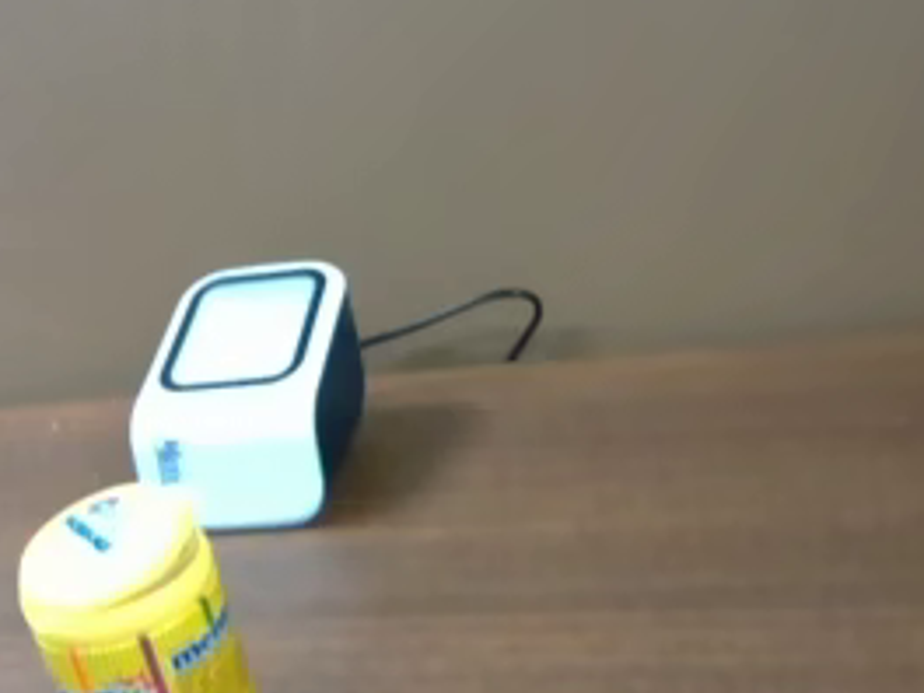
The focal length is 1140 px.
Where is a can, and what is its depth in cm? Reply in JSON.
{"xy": [124, 603], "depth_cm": 32.6}
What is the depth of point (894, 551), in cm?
43.3
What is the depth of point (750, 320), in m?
0.635
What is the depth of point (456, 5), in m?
0.580
